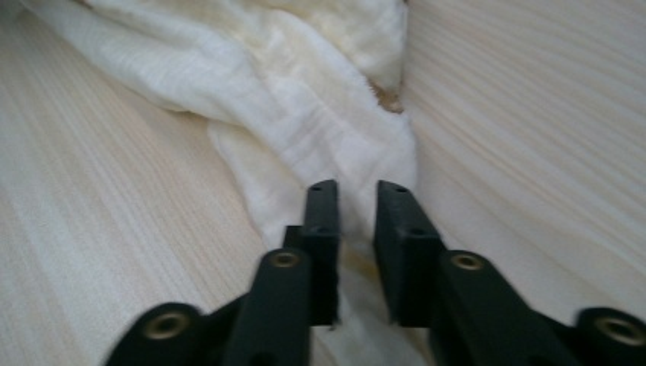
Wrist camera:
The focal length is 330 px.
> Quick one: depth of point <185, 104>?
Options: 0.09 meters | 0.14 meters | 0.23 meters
0.14 meters
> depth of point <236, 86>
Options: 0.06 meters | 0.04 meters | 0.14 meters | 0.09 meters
0.14 meters
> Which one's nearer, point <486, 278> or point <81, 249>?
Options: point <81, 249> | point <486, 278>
point <486, 278>
